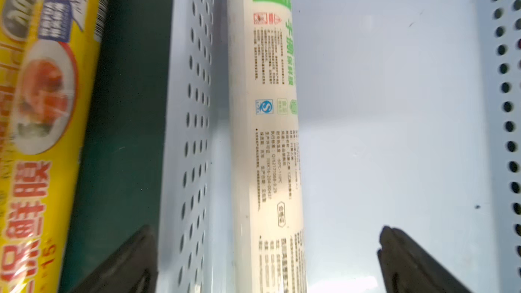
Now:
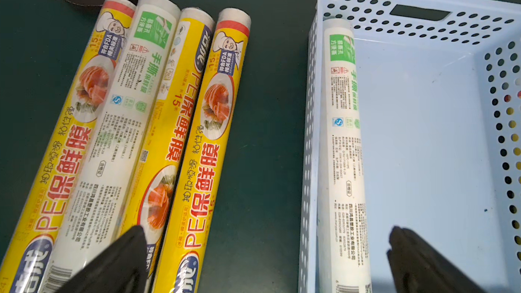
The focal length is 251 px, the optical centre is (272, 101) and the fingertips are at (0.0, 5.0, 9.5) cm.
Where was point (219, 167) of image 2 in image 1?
[63, 193]
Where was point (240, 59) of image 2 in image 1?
[89, 11]
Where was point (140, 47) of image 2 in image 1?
out of view
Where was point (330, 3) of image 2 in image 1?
out of view
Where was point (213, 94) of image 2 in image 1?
[32, 77]
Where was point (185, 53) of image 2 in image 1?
out of view
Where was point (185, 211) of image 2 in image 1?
out of view
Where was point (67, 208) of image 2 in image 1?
out of view
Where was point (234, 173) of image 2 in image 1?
[102, 192]
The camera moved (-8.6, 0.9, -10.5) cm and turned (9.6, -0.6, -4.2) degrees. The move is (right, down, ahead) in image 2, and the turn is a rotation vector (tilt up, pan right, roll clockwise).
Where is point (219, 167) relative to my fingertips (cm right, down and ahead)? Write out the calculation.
In image 1: (63, 193)
Lens distortion: small
Without the rotation = (63, 193) rotated by (-9.6, 0.6, 4.2) degrees = (44, 226)
Disparity in x = 44 - 219 = -175 px
Pixels from centre = 44 - 272 = -228 px
Depth = (focal length · move right - pixels from centre · move ahead) / disparity = (251 · (-8.6) - (-228) · (-10.5)) / (-175) = (-2158.6 - 2394) / (-175) = -4552.6 / (-175) = 26.0 cm
Right of the camera ≈ -5.5 cm
Down from the camera ≈ 6.4 cm
Offset = (right, down, depth) - fingertips = (-5.5, 6.4, 26.0) - (0.0, 5.0, 9.5) = (-5.5, 1.4, 16.5) cm
Would the fingertips close on that exact spot? no
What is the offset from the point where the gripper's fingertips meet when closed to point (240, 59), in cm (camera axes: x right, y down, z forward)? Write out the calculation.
In image 1: (89, 11)
Lens distortion: small
Without the rotation = (89, 11) rotated by (-9.6, 0.6, 4.2) degrees = (107, 44)
Disparity in x = 107 - 240 = -133 px
Pixels from centre = 107 - 272 = -165 px
Depth = (focal length · move right - pixels from centre · move ahead) / disparity = (251 · (-8.6) - (-165) · (-10.5)) / (-133) = (-2158.6 - 1732.5) / (-133) = -3891.1 / (-133) = 29.3 cm
Right of the camera ≈ -3.6 cm
Down from the camera ≈ -4.7 cm
Offset = (right, down, depth) - fingertips = (-3.6, -4.7, 29.3) - (0.0, 5.0, 9.5) = (-3.6, -9.7, 19.8) cm
Would the fingertips close on that exact spot? no
